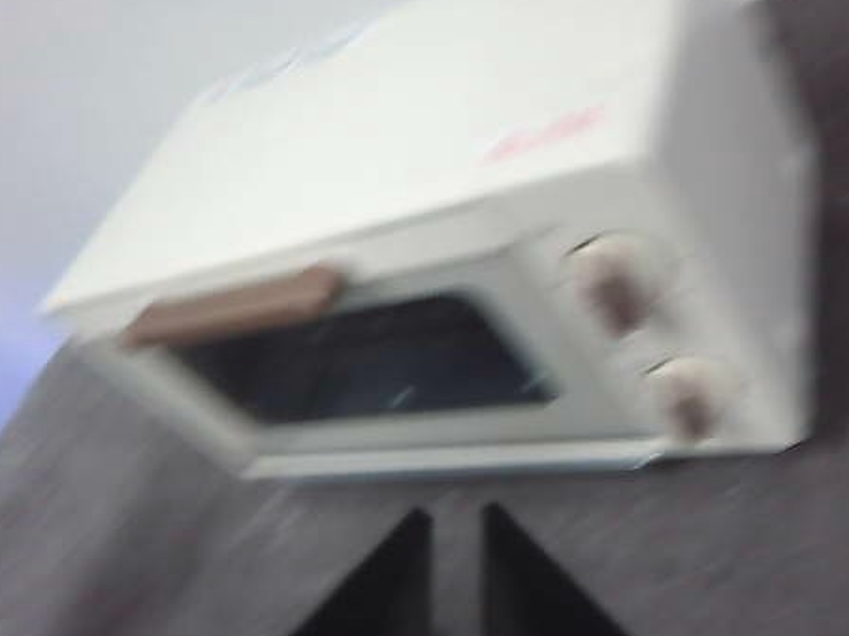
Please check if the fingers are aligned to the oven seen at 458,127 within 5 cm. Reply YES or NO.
YES.

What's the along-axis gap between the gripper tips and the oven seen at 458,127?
Around 248 mm forward.

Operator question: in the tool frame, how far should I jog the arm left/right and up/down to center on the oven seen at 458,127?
Move 1 mm right and 24 mm up.

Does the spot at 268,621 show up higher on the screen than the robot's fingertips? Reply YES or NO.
NO.

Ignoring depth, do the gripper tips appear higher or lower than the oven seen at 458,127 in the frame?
The gripper tips are lower in the frame.

